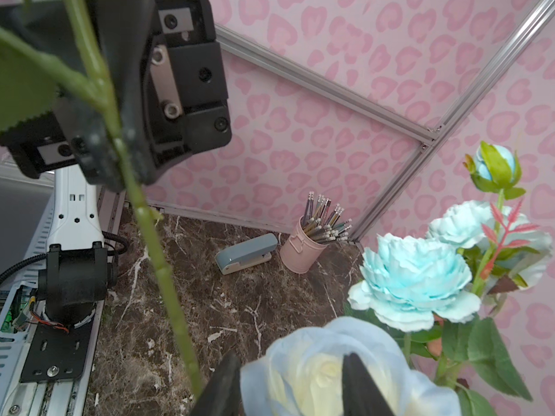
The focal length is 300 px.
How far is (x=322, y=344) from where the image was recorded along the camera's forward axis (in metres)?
0.139

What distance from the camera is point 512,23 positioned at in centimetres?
65.6

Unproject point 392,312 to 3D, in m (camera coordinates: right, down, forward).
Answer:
(0.067, 0.056, 0.173)

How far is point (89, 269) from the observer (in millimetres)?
414

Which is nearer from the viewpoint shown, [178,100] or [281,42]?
[178,100]

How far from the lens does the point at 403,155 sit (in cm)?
86.6

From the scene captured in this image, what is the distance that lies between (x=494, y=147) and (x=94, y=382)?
55.7 centimetres

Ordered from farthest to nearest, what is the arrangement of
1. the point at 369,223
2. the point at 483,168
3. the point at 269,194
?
the point at 369,223 → the point at 269,194 → the point at 483,168

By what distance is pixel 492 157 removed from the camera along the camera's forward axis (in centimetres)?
18.3

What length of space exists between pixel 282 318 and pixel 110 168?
0.644m

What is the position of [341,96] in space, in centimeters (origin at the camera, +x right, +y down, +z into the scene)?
(14.5, -23.6, 67.0)

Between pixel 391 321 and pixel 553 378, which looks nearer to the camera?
pixel 391 321

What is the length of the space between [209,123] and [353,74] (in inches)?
23.98

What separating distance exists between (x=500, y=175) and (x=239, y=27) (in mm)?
533

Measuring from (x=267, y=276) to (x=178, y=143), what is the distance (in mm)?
622

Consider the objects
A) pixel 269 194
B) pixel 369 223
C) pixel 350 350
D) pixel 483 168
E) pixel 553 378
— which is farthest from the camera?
pixel 369 223

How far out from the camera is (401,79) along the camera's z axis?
2.301 feet

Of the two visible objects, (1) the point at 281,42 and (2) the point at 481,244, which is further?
(1) the point at 281,42

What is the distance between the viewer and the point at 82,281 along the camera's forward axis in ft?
1.341

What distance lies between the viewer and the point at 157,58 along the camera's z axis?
5.19 inches

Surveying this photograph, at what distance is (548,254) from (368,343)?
0.474ft

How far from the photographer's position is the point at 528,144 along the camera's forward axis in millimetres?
642

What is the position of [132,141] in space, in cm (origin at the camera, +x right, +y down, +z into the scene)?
(-3.6, -1.5, 7.5)
